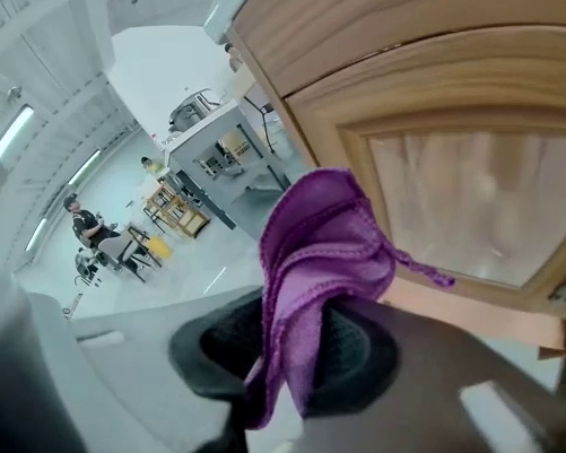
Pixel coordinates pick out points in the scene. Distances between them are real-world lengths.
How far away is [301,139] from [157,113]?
116.30 inches

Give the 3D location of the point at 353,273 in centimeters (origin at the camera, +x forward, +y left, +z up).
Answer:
(9.2, -3.9, -2.7)

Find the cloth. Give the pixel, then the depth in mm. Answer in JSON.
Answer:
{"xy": [321, 247], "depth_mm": 96}

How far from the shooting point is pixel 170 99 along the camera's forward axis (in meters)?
1.868

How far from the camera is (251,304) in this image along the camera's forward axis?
0.287ft

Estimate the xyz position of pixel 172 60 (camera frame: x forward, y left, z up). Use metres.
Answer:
(1.617, 1.753, 2.463)

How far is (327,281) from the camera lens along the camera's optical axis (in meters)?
0.084

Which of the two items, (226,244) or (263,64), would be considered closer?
(263,64)

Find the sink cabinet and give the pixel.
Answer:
[468,61]

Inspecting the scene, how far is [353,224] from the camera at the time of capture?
99mm

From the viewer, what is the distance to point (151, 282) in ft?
6.236

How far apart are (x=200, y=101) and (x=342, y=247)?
2681 mm

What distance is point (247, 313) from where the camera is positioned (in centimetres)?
8.5

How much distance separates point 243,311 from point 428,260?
9.37 inches

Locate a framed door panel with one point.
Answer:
(490,202)

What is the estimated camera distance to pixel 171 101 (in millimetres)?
1884

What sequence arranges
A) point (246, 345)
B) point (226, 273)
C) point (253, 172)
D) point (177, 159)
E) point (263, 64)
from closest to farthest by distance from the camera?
point (246, 345), point (263, 64), point (177, 159), point (253, 172), point (226, 273)

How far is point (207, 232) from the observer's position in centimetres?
186.5

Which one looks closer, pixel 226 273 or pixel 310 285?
pixel 310 285

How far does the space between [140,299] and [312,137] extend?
8.747 ft
